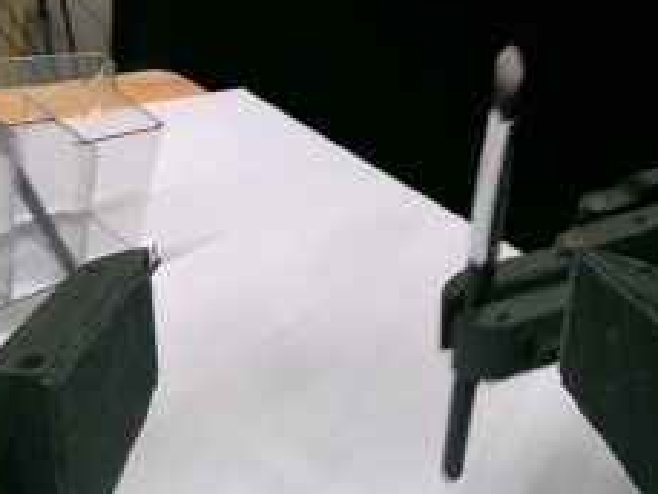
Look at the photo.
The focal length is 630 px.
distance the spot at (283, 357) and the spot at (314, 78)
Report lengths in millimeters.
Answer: approx. 922 millimeters
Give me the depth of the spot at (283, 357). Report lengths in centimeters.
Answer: approx. 33.1 centimeters
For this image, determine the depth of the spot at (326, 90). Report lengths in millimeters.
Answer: approx. 1165 millimeters
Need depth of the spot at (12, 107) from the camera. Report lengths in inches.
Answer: approx. 11.8 inches
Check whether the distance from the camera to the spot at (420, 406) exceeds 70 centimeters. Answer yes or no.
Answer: no
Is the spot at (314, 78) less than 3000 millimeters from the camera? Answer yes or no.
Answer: yes
